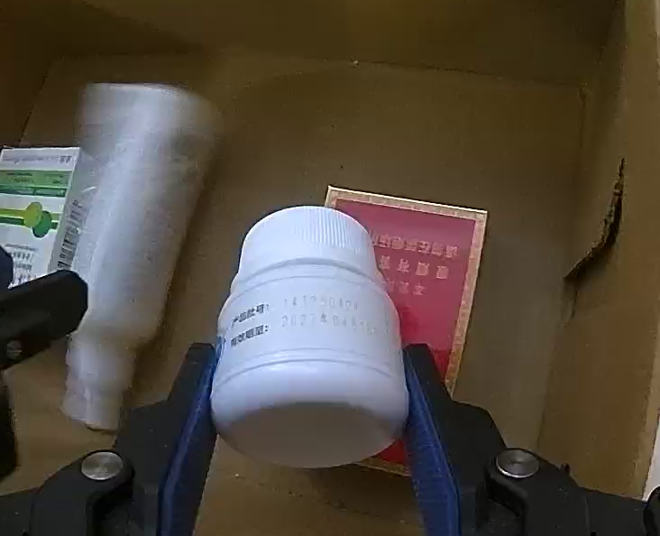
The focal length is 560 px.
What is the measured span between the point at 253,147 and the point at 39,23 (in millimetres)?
130

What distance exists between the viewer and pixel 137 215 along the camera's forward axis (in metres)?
0.19

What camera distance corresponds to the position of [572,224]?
0.18m

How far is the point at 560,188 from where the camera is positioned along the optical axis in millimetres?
189

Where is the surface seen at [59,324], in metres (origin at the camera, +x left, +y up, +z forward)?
(0.074, -0.017, 0.141)

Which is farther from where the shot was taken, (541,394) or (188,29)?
(188,29)

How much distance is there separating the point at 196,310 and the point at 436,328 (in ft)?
0.29

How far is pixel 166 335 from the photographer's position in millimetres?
204

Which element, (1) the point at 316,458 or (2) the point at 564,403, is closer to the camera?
(1) the point at 316,458

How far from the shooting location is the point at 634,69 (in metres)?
0.12

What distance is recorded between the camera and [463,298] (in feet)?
0.55

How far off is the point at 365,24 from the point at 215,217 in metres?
0.09

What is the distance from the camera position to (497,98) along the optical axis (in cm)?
20.5

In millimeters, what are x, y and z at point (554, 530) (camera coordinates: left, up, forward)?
(-30, -36, 65)

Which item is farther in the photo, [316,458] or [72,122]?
[72,122]

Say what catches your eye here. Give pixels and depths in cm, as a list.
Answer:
- small jar (307, 348): 9.9 cm

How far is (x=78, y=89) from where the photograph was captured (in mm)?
251

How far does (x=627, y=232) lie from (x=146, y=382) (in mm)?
170
